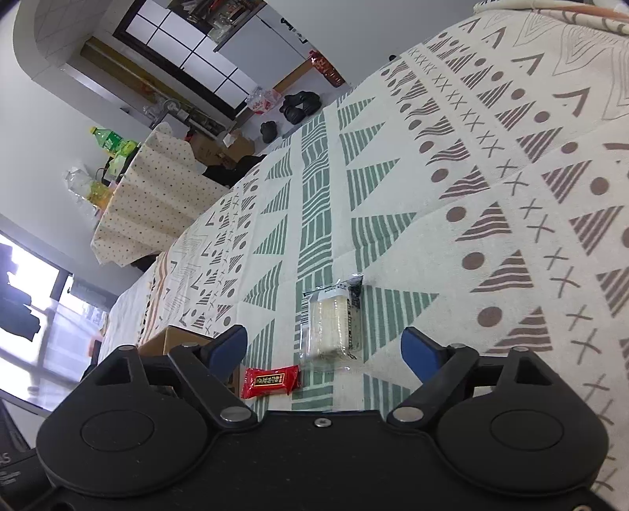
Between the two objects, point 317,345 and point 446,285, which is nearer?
point 446,285

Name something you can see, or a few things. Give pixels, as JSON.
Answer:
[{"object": "clear rice-cracker packet", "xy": [330, 322]}]

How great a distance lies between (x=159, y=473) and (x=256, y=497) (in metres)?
0.02

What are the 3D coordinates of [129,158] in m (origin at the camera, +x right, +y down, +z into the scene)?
(-0.655, -0.337, 0.800)

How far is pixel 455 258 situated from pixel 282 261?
0.22 m

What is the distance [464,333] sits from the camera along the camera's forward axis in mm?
177

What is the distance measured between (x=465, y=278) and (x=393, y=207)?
10.8 centimetres

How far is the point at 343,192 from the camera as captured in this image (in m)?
0.34

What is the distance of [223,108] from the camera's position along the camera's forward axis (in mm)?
2969

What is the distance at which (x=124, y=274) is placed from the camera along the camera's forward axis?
1.59 meters

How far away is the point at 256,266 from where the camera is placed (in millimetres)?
404

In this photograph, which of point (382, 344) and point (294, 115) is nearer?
point (382, 344)

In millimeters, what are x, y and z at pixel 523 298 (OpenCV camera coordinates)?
(132, 27, 158)

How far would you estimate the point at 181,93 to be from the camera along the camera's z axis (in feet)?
8.73

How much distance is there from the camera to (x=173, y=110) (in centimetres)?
253.8

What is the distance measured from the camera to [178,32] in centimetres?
208.1

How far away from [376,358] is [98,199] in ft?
3.35

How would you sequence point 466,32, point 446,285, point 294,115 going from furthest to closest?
point 294,115 > point 466,32 > point 446,285
